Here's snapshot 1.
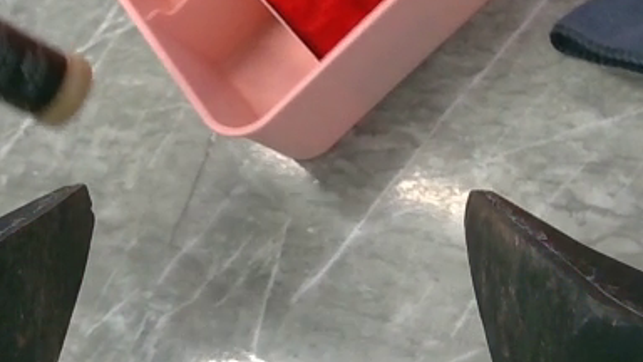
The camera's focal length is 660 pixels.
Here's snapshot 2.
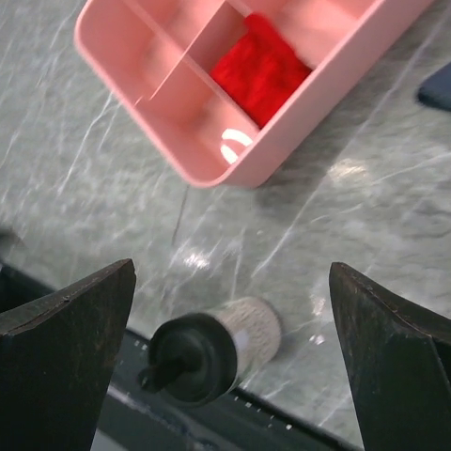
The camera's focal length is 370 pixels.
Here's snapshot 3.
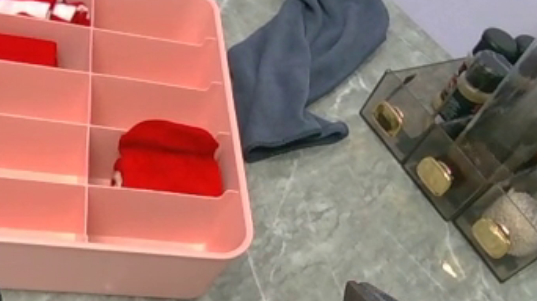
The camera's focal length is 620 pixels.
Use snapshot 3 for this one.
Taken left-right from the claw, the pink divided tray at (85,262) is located 2.8 in left.
